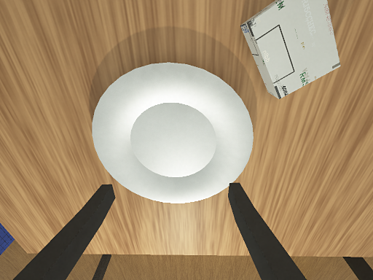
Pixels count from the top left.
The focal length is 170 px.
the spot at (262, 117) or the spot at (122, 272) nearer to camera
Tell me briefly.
That would be the spot at (262, 117).
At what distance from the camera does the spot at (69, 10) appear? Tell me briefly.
Around 15.0cm.
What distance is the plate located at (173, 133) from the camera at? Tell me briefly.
Roughly 20.1cm from the viewpoint.
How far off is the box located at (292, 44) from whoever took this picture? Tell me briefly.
13.4cm, roughly.
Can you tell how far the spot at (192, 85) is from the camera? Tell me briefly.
Estimated at 16.7cm.
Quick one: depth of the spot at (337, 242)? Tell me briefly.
Its depth is about 30.5cm.
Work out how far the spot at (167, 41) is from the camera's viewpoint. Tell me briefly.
Its depth is about 15.9cm.
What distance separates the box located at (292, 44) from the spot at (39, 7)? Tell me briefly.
It's about 21.6cm.
